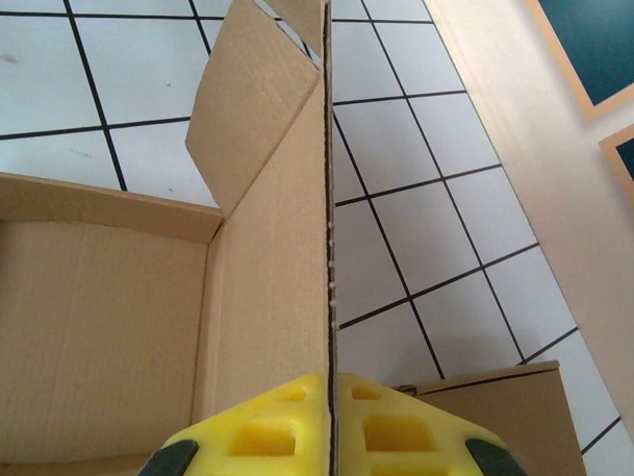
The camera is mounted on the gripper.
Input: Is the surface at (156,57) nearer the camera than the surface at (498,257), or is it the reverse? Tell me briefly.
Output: The surface at (156,57), by the look of it.
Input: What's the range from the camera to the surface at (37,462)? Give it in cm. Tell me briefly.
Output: 21.4 centimetres from the camera.
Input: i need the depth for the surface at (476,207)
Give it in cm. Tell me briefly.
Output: Somewhere near 43.7 centimetres.
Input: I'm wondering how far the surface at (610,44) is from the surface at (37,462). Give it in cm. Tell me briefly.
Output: About 52.3 centimetres.
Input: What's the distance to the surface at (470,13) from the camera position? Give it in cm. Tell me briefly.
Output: Roughly 47.0 centimetres.
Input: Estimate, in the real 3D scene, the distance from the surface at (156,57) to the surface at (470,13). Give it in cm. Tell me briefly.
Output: About 35.1 centimetres apart.
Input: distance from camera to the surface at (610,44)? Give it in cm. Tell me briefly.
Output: The surface at (610,44) sits about 36.3 centimetres away.
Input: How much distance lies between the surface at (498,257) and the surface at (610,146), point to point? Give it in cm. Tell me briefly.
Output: Straight line: 14.4 centimetres.
